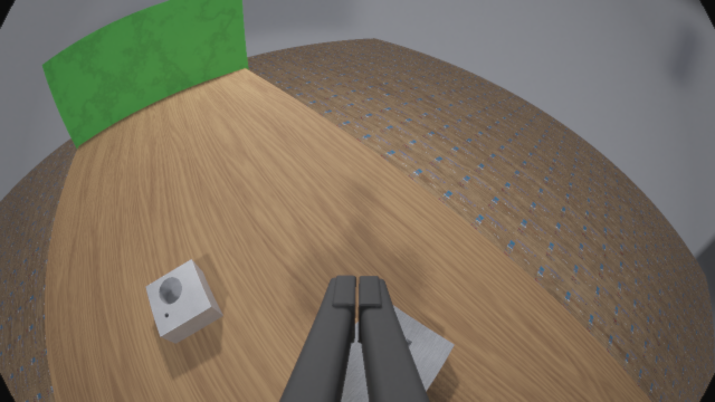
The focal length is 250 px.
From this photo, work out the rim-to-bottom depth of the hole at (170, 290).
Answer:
Approximately 17 mm
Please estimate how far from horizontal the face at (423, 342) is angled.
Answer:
Approximately 0 degrees
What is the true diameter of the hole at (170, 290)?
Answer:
Approximately 30 mm
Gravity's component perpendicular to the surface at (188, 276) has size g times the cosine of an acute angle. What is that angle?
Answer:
Approximately 0 degrees
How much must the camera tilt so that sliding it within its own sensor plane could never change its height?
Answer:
Approximately 43 degrees
